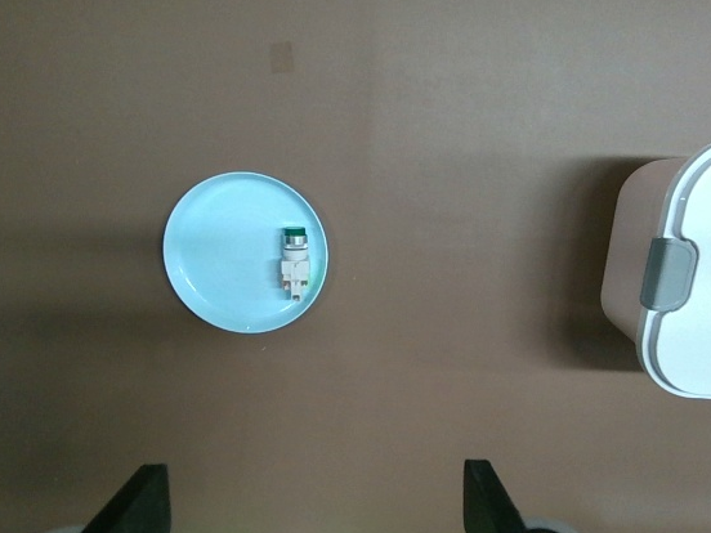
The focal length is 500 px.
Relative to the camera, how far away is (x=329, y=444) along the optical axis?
2.088 ft

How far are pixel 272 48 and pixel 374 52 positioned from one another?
0.107 meters

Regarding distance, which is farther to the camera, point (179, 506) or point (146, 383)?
point (179, 506)

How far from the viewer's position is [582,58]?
537mm

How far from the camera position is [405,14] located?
20.65 inches

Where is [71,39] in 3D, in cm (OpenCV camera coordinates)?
(-29.8, -23.8, 52.5)

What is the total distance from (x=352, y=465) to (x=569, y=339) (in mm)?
319

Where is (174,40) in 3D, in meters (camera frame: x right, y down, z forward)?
(-0.190, -0.237, 0.527)

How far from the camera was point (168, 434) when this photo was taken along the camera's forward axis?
630 mm

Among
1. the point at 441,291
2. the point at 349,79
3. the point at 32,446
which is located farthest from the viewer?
the point at 32,446

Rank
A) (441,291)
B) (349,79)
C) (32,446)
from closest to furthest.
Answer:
(349,79) < (441,291) < (32,446)

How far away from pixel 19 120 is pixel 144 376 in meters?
0.322

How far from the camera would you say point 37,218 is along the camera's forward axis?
56.6cm

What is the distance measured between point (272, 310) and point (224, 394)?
130 mm

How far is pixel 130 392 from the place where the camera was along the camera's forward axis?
0.616 m

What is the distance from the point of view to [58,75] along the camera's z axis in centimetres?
53.3

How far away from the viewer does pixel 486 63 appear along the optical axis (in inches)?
21.13

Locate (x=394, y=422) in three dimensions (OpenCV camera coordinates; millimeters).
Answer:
(50, 200, 630)

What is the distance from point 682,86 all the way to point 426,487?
56.2cm

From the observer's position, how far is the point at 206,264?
57.7 centimetres

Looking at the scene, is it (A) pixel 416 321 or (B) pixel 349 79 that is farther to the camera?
(A) pixel 416 321

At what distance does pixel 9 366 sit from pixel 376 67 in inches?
22.30

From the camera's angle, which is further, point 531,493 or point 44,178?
point 531,493
